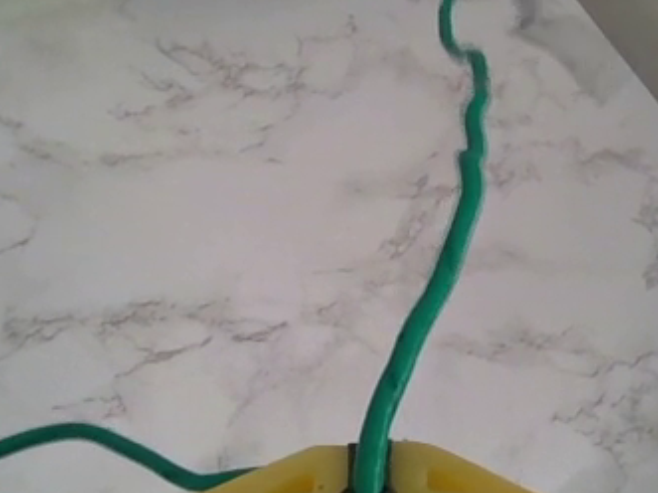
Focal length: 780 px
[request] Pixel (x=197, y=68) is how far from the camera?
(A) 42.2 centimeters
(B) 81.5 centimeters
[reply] A
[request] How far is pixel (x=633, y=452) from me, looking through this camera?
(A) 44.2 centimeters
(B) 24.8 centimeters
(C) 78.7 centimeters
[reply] A
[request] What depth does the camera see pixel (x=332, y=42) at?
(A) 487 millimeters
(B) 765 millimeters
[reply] A
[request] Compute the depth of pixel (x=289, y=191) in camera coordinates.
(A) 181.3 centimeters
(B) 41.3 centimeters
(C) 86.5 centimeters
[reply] B
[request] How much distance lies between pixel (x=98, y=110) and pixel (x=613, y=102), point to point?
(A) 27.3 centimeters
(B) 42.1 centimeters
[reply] B
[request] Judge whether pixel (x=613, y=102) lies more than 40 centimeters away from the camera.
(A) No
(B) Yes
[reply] B
